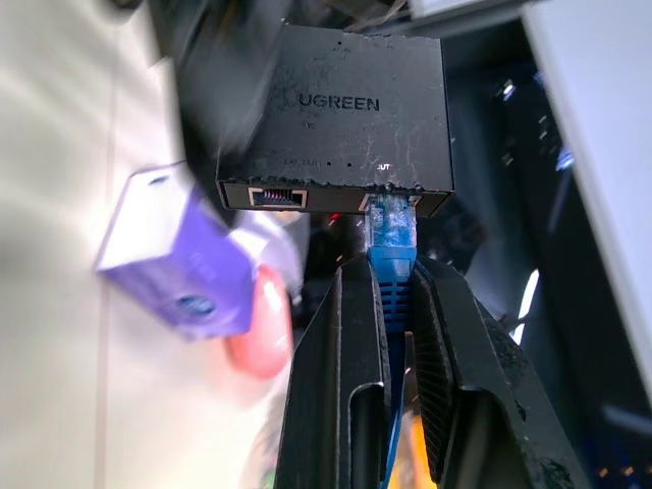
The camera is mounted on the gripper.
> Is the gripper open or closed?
It is closed around the blue cable.
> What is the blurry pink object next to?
It is next to a purple and white box.
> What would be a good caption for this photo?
A gripper holds a network cable at a black UGREEN box, with blurry objects in the background.
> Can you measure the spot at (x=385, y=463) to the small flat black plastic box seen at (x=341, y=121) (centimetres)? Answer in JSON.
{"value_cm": 7.9}
